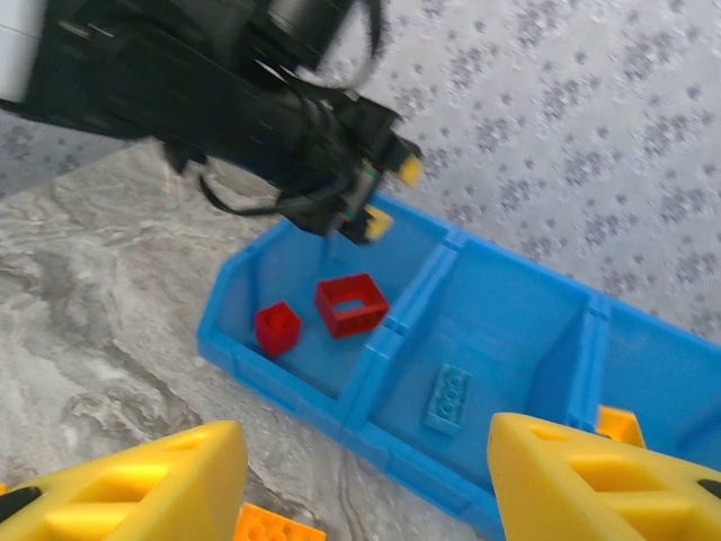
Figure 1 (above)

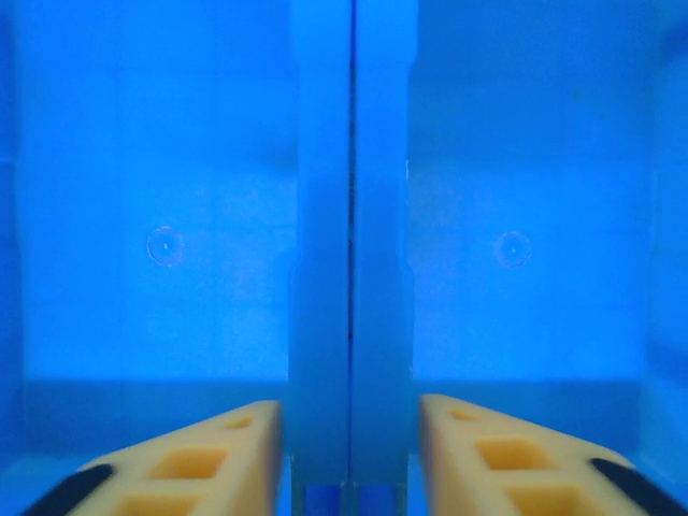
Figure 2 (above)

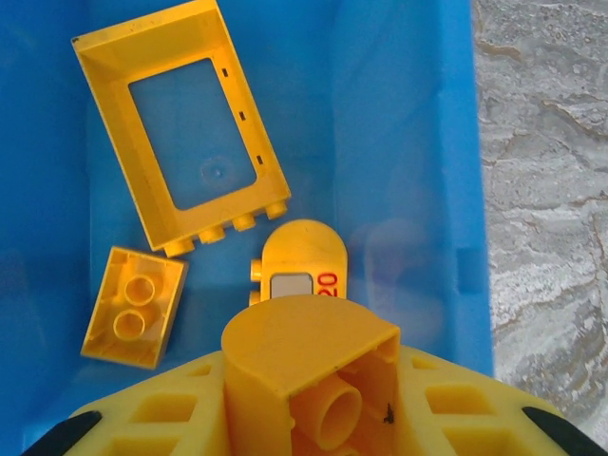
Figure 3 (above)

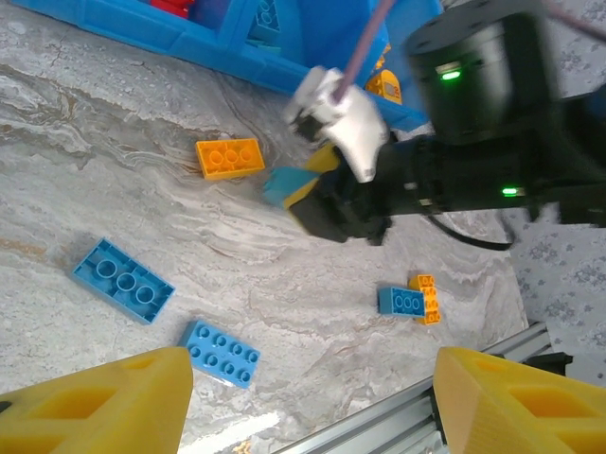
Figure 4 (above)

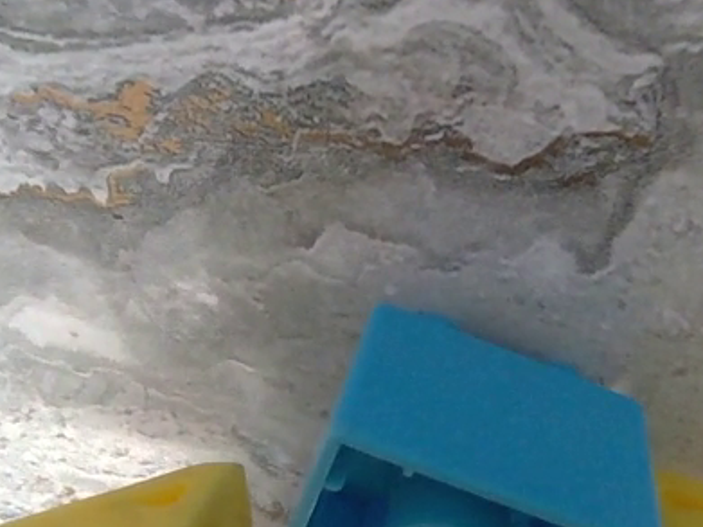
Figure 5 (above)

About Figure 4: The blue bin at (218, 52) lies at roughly 331mm from the camera.
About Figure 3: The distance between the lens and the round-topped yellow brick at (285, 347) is 71mm.
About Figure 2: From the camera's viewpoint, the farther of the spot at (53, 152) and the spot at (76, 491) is the spot at (53, 152).
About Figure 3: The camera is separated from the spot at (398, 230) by 132mm.
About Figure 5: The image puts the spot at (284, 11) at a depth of 66mm.
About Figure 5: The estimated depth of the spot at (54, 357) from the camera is 101mm.
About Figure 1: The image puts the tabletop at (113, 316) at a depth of 447mm.
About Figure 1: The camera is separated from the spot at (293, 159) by 254mm.
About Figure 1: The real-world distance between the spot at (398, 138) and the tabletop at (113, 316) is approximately 344mm.
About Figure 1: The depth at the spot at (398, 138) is 300mm.
